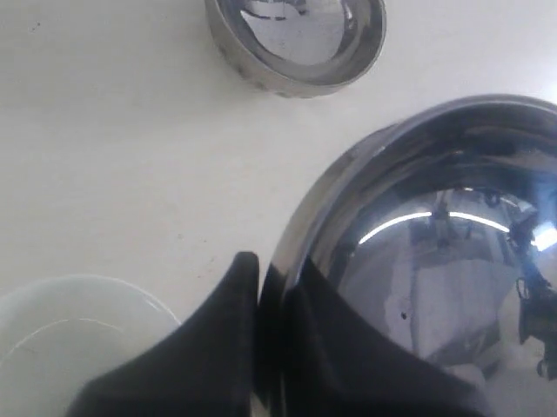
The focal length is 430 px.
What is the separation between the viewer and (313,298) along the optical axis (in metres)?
0.091

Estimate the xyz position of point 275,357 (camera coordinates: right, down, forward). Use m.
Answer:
(0.000, 0.041, 0.104)

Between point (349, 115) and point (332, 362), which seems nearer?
point (332, 362)

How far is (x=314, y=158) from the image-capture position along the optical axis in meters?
0.353

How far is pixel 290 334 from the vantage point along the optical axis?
0.078 meters

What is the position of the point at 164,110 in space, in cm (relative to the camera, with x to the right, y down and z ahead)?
(-8.3, -5.8, 31.6)

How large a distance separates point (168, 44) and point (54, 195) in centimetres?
14.0

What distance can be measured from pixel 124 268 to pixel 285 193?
12.9 centimetres

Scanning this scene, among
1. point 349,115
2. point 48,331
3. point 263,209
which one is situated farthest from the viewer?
point 349,115

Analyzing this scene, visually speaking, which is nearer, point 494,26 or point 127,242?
point 127,242

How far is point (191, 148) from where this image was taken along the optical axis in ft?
1.041

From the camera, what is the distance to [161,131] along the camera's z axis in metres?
0.312

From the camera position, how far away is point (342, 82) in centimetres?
30.6

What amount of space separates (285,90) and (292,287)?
0.233 metres

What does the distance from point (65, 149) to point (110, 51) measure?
3.17 inches

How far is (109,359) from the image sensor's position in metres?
0.261

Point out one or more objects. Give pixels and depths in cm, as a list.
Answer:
- white bowl (62, 347): 25.3 cm
- smooth steel bowl (444, 260): 15.7 cm
- ribbed steel bowl (295, 38): 37.4 cm

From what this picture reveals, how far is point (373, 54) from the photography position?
1.038ft
